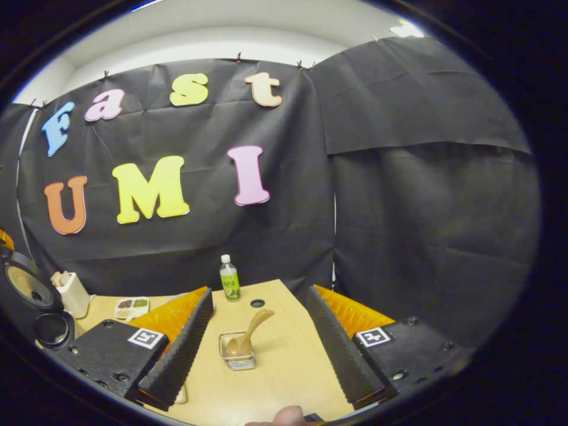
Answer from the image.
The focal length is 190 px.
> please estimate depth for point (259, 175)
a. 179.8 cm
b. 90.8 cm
b
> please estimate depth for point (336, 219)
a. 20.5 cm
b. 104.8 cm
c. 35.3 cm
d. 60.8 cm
b
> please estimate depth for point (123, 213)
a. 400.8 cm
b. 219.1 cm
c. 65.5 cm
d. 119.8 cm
c
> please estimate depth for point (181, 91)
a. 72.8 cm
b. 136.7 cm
a
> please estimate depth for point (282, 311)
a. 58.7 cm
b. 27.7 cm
a
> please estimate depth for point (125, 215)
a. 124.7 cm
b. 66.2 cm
b
